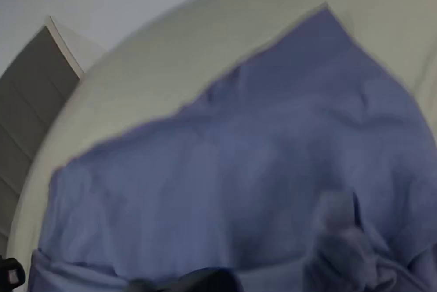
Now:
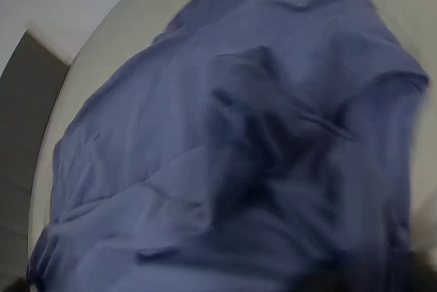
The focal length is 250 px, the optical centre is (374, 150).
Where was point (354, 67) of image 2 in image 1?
[419, 210]
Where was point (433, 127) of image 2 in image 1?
out of view
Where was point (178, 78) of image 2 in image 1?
[217, 172]
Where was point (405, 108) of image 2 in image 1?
out of view
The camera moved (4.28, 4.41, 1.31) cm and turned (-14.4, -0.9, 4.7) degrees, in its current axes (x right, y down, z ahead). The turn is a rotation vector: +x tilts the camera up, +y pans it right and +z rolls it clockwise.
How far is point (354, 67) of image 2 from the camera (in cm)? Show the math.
Same point in image 1: (419, 210)
Lens distortion: small
Corrected for the turn = (419, 210) rotated by (14.4, 0.9, -4.7) degrees = (424, 142)
Parallax in y = 142 - 67 = 75 px
Pixels from centre = 142 - 150 = -8 px
Depth = (focal length * move down - pixels from centre * move ahead) / parallax = (250 * 4.41 - (-8) * 1.31) / 75 = (1102.5 - (-10.48)) / 75 = 1112.98 / 75 = 14.8 cm
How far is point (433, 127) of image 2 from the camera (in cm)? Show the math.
Same point in image 1: out of view, so can't triangulate
Depth: about 12.6 cm
